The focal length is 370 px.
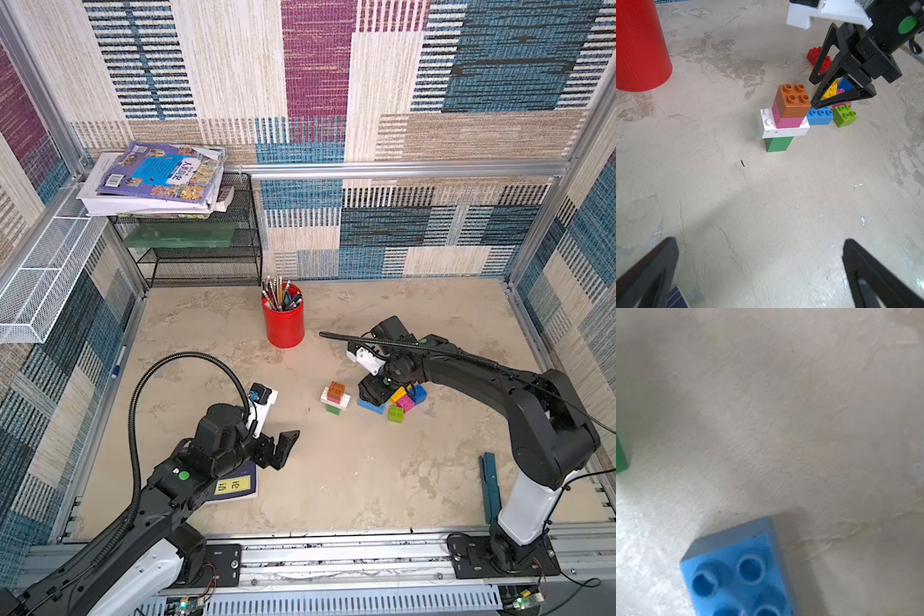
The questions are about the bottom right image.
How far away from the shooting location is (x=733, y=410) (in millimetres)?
139

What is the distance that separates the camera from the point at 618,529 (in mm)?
148

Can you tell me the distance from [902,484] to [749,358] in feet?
0.235

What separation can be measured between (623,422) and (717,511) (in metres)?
0.049

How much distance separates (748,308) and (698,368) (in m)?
0.028

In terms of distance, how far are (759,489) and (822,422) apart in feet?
0.110

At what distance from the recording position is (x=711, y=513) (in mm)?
145

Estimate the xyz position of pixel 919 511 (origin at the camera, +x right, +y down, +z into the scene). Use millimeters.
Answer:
(55, 17, 141)

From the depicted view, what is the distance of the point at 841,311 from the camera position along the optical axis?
0.434 ft

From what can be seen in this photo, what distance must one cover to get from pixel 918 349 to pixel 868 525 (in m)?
0.063

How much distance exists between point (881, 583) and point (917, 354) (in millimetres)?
80

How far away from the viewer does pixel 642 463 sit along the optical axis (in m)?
0.143

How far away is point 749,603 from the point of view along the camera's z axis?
129 millimetres

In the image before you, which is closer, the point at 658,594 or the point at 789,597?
the point at 789,597

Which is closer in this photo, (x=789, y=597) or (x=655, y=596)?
(x=789, y=597)

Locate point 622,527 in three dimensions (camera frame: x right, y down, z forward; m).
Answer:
(-0.059, 0.024, 0.147)

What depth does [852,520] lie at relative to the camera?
0.469 feet

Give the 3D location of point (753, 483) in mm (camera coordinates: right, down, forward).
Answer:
(-7, 7, 143)

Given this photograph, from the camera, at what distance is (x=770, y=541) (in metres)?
0.126

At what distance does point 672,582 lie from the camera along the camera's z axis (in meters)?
0.150
